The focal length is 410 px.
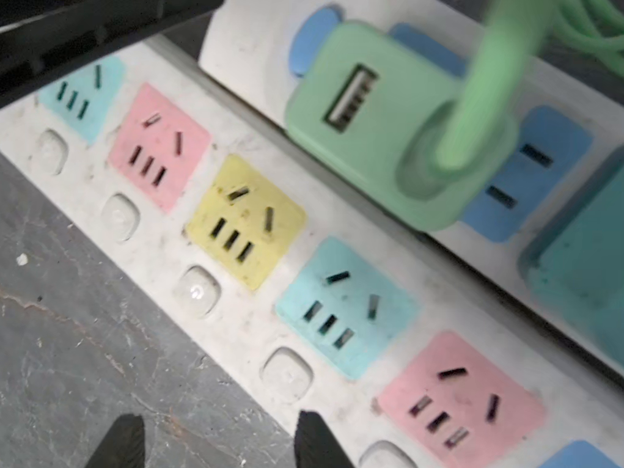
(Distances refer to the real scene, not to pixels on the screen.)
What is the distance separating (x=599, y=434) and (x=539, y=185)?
0.066 m

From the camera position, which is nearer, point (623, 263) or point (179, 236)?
point (623, 263)

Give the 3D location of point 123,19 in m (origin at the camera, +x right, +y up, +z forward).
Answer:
(-0.042, 0.045, 0.084)

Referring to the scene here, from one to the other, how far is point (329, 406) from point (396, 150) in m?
0.096

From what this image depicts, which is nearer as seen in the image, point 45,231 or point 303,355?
point 303,355

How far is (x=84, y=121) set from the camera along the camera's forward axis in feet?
0.481

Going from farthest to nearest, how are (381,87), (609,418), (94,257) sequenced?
(94,257), (609,418), (381,87)

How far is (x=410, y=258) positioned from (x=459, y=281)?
1.6cm

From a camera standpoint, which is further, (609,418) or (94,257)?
(94,257)

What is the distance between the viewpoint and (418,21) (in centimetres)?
12.3

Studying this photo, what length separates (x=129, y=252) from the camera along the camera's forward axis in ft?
0.502

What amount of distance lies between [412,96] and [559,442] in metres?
0.108

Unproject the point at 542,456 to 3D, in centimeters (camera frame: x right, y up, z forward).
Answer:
(6.4, -5.9, 13.9)

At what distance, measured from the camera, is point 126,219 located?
0.149 metres

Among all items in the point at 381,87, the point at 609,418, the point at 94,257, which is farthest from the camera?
the point at 94,257

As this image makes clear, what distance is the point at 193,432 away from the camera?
7.83 inches

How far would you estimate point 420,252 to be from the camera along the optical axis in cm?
13.7

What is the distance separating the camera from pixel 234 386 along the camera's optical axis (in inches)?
7.51

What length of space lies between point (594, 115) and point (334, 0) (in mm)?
73

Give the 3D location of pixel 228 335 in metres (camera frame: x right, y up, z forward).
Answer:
(-0.032, -0.035, 0.151)

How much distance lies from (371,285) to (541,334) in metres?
0.049

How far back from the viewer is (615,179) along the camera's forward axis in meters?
0.109

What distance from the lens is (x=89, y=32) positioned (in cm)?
8.1
